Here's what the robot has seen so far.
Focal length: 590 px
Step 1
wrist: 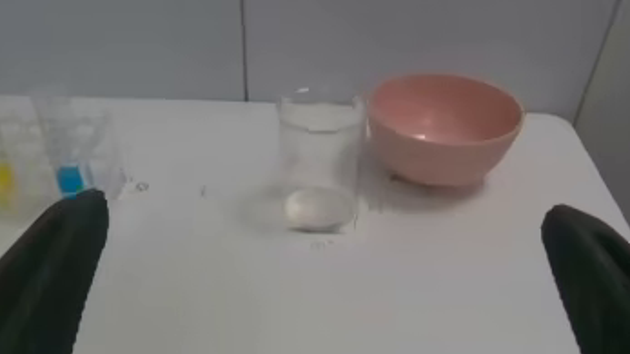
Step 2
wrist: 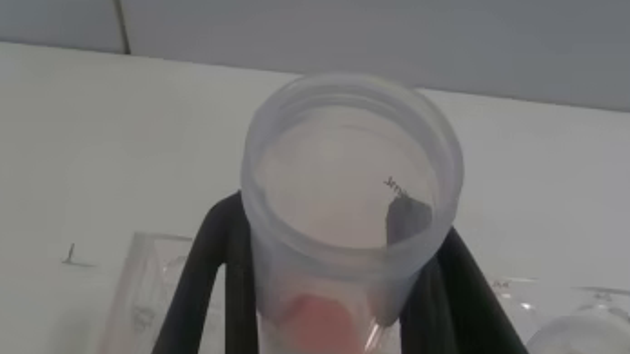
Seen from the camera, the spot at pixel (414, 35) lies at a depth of 35.6 cm.
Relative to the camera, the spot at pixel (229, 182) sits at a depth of 32.3 cm.
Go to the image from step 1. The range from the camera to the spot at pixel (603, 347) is 9.9 cm.
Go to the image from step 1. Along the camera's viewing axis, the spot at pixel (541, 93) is 72.8 cm out.
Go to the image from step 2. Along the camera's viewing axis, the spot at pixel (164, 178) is 32.0 cm out.
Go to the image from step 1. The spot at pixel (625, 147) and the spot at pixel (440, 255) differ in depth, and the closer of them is the spot at pixel (440, 255).
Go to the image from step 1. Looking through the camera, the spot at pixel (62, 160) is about 51.2 cm away.
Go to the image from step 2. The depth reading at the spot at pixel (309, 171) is 11.3 cm.
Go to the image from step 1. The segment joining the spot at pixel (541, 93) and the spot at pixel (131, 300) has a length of 53.1 cm.
